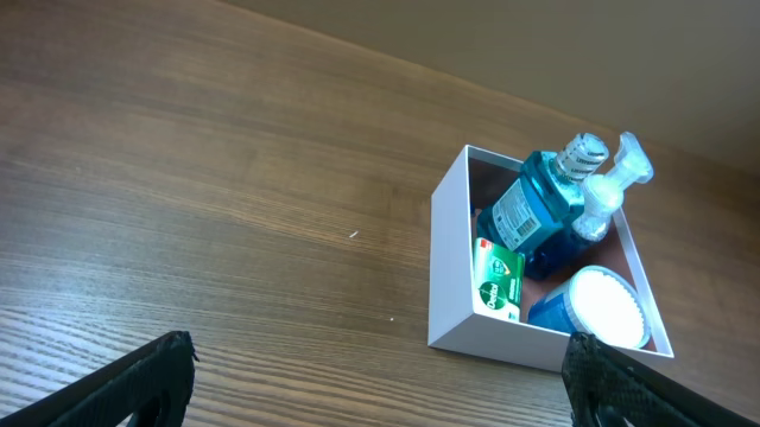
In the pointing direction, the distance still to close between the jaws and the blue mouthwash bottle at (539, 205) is 10.3 in.
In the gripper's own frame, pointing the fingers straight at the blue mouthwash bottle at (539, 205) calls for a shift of 6.0 in to the right and 3.2 in down.
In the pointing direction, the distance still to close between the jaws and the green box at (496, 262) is 9.8 in.
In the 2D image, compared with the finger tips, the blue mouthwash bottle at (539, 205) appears higher.
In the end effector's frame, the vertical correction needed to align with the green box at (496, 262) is 5.4 in down.
